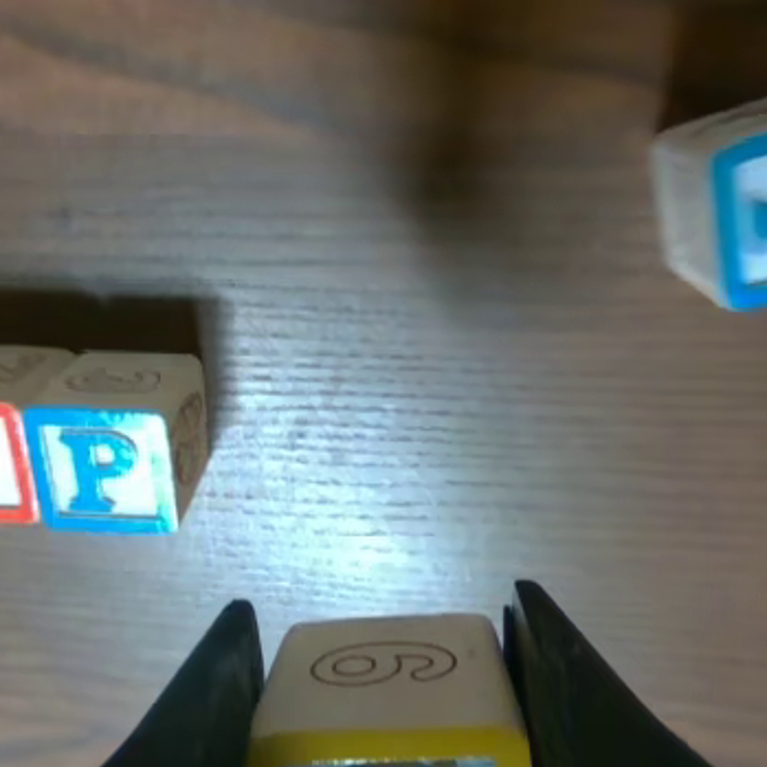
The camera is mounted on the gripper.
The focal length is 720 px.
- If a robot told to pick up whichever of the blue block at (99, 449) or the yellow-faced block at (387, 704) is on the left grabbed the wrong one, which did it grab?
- the yellow-faced block
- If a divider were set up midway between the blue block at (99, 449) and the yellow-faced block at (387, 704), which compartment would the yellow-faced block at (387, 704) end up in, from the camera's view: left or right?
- right
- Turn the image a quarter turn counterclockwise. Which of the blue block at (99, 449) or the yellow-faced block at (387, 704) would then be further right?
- the yellow-faced block
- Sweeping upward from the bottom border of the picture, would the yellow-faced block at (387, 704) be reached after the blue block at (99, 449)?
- no
